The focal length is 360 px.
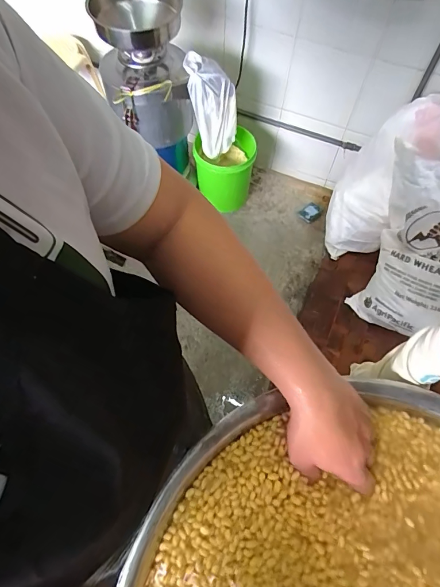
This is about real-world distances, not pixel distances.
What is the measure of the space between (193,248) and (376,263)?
1234 millimetres

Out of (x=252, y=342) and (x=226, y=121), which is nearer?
(x=252, y=342)

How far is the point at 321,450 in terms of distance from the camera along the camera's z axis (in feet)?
1.25

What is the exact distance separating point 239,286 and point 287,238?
151.1 centimetres

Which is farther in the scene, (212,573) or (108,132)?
(212,573)

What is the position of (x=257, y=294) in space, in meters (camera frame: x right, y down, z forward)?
(0.038, 0.001, 0.369)

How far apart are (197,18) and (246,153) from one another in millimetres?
564

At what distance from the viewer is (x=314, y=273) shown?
1717 mm

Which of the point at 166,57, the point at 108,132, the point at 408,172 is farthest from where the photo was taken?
the point at 166,57

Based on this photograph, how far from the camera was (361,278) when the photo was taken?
56.37 inches

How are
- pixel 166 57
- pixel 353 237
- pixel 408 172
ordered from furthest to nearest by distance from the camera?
pixel 353 237
pixel 166 57
pixel 408 172

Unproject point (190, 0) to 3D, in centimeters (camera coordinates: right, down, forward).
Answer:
(-11.0, -109.2, 135.3)

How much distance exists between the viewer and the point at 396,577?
366 mm

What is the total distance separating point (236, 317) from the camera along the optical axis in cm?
38.2

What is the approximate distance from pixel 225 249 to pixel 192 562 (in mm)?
314

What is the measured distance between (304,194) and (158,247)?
168.9 cm

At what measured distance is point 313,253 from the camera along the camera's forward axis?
5.663ft

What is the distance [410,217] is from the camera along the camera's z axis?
45.87 inches

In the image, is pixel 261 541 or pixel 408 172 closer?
pixel 261 541

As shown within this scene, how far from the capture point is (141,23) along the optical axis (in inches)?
47.37

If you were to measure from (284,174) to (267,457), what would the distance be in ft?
5.90

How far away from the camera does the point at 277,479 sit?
0.40m

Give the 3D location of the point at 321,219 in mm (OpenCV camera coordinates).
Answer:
(516, -378, 1848)
